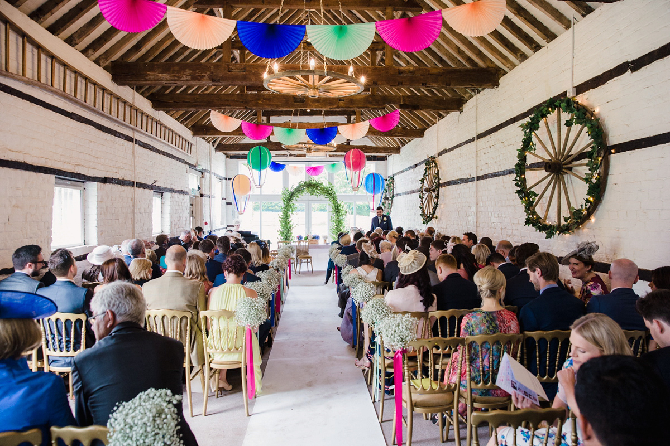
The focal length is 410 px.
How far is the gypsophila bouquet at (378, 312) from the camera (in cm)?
300.4
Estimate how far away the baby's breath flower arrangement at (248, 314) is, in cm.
315.6
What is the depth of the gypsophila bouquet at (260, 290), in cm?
401.2
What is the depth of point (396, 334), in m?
2.508
